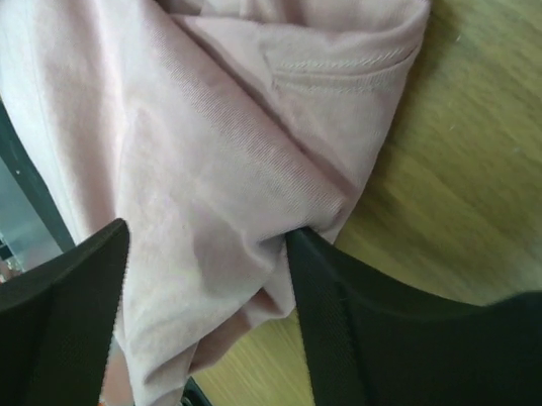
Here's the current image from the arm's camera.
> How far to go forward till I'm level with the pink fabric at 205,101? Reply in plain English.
The fingertips would draw level with the pink fabric at 205,101 after a forward move of 0.026 m.
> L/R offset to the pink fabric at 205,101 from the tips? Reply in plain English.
The horizontal offset in the image from the tool tip to the pink fabric at 205,101 is 0.001 m right.
